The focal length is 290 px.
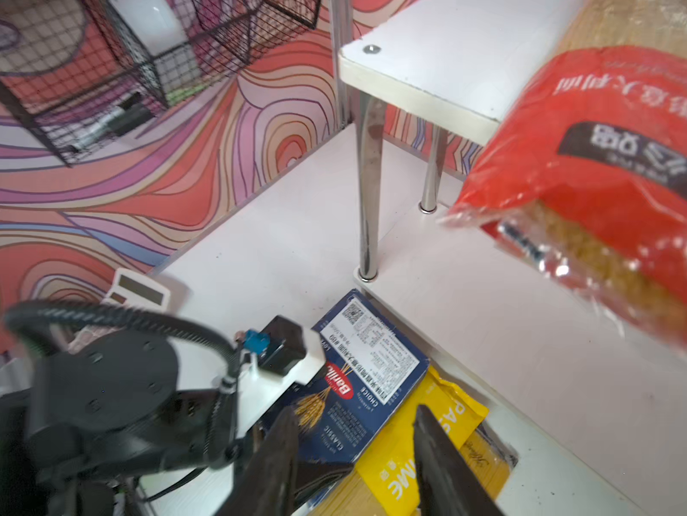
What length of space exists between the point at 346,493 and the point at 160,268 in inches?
18.69

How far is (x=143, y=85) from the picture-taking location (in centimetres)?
34.2

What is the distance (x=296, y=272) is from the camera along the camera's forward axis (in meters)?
0.51

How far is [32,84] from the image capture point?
345 mm

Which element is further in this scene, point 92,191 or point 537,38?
point 92,191

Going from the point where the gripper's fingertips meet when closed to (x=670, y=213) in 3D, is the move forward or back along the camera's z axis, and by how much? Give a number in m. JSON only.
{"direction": "back", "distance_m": 0.020}

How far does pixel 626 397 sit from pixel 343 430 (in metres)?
0.34

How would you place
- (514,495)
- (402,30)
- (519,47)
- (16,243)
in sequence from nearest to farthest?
(519,47) < (402,30) < (514,495) < (16,243)

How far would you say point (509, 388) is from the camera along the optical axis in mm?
341

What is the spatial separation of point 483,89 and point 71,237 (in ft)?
1.93

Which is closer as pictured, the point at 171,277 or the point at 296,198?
the point at 171,277

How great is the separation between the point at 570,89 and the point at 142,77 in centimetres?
39.4

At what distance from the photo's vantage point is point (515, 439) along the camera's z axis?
367 mm

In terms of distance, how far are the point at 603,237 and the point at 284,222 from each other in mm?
531

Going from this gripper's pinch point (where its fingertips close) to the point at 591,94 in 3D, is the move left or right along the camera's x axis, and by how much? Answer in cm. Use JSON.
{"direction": "right", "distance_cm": 8.8}

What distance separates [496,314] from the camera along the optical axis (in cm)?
38.8

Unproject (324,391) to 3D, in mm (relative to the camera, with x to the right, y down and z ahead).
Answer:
(-22, 149, 347)

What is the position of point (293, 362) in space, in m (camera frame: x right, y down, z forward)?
(-0.038, 0.074, 0.222)

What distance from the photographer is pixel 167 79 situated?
31.5 cm

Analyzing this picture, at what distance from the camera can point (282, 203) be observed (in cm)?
60.3

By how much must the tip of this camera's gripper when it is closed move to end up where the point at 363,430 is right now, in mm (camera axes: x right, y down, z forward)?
(19, 131, 230)

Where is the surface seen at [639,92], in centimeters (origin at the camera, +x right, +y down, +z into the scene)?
(10.6, -5.5, 10.0)

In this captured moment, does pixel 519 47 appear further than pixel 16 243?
No

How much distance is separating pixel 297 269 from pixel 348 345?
191 millimetres

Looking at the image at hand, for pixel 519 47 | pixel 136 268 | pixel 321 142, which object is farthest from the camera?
pixel 321 142

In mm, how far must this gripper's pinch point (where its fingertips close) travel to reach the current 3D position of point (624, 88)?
147

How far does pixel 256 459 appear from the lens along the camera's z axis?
73 mm
